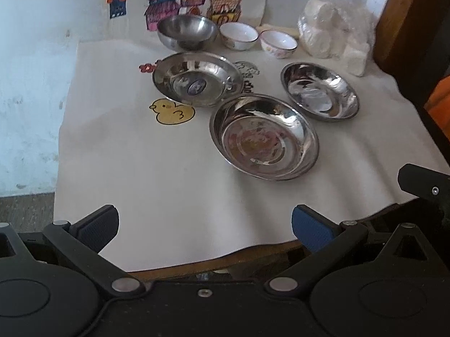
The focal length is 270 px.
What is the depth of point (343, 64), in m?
0.578
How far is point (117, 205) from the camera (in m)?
0.326
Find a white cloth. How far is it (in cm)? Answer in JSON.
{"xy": [185, 207], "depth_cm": 33.6}
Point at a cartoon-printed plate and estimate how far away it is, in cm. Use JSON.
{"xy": [193, 79], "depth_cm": 49.8}
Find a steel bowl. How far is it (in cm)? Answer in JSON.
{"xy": [259, 134], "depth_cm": 42.1}
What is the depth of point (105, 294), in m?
0.055
